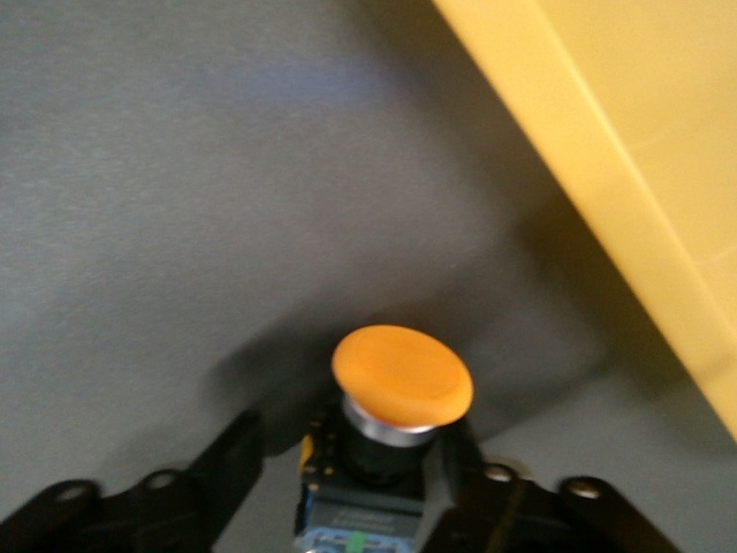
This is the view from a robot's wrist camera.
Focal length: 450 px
Q: Which is closer: the orange-yellow capped button near [402, 375], point [705, 460]?
A: orange-yellow capped button near [402, 375]
Q: Which is closer: point [647, 203], point [610, 354]?
A: point [647, 203]
Q: Tell me how far into the scene point [223, 303] sits, measured from the camera. In centimeters, please. Round it. Just the number.
A: 13
Q: Estimate how far from the lens point [191, 447] is. In centimeters, please. Round it. Just the number.
A: 15
Q: How far off is point [602, 323] from whoever took this picture, in centimeters? Round it. Just the number.
A: 14
Q: How far away from the viewer does point [498, 267] sit, in centimeters? Round it. Just the number.
A: 13
Q: Estimate the real-world distance between point [191, 447] and point [647, 203]. In centimeters, please. Round it. Just the number.
A: 15
